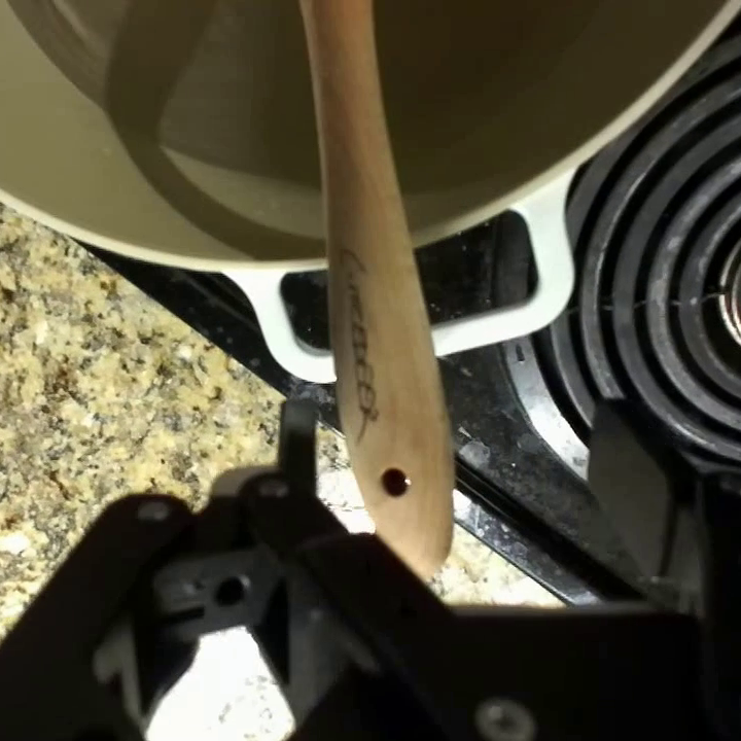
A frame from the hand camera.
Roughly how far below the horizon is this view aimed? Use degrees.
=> 68
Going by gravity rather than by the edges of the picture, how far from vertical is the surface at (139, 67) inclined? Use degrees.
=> 52
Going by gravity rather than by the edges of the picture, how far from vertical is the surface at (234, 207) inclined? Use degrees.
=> 9
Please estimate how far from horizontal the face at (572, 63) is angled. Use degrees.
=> 80
